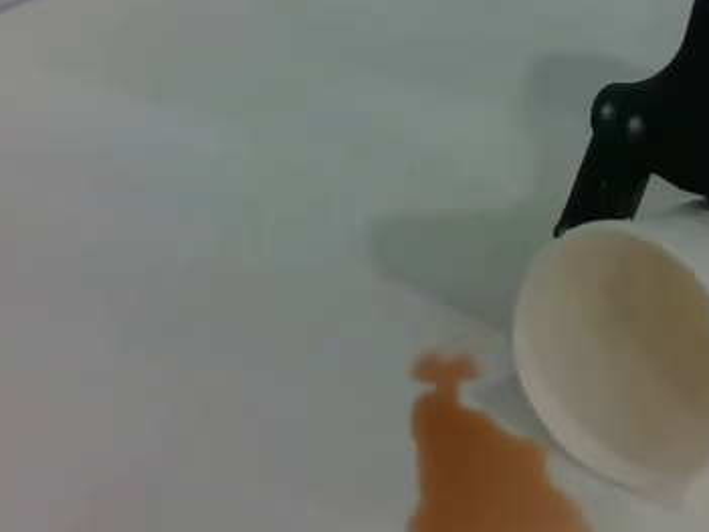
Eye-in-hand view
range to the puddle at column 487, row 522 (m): 0.329
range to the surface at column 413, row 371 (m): 0.380
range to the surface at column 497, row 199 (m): 0.466
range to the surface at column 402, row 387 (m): 0.374
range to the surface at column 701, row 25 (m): 0.335
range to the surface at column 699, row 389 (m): 0.322
